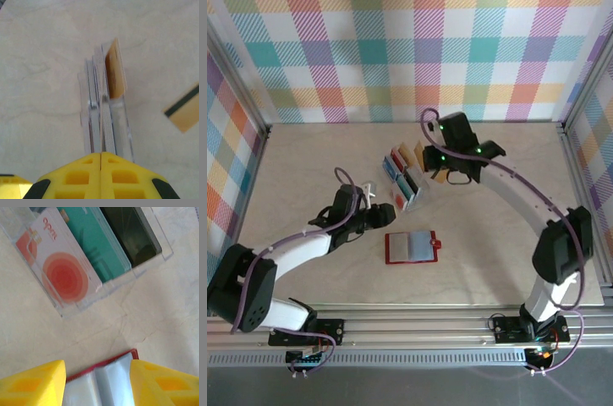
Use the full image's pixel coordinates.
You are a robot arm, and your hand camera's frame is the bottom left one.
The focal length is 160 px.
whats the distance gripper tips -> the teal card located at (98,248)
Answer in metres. around 0.108 metres
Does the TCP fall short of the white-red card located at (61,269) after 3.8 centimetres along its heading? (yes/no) yes
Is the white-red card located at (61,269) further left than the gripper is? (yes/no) yes
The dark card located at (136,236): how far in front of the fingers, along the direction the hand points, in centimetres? around 9.6 centimetres
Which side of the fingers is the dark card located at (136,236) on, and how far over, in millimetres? right: 37 millimetres
